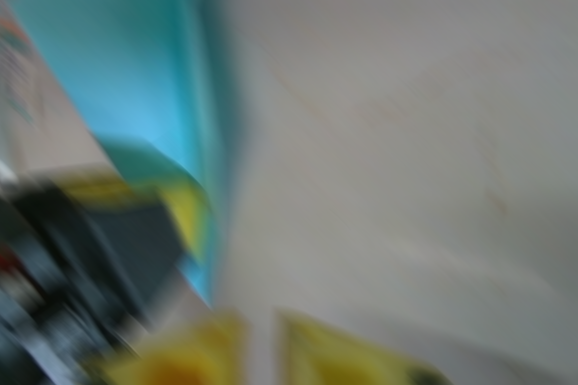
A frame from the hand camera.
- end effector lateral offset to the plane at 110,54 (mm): 60 to the left
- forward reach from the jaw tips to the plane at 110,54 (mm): 93
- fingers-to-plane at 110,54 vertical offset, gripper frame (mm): 52 up
